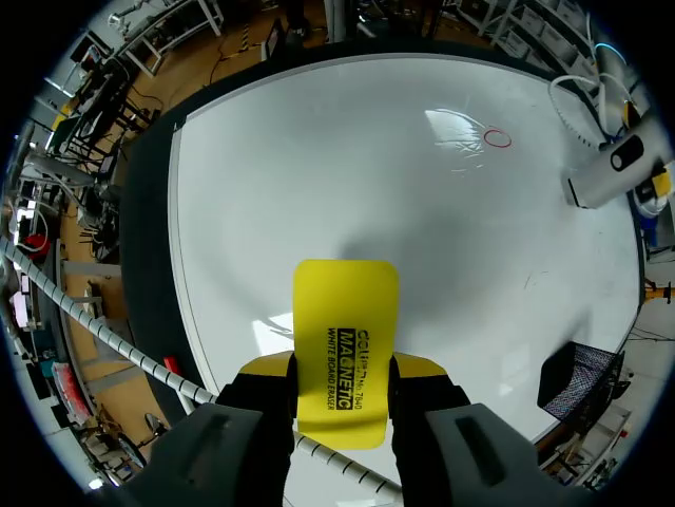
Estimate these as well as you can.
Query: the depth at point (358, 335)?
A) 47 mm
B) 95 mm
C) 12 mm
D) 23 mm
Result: B
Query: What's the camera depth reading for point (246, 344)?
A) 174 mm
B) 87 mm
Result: A
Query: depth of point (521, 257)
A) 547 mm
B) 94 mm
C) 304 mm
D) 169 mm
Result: D
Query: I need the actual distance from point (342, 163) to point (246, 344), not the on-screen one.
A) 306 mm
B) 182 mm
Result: B
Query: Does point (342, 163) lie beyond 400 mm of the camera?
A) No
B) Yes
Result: A
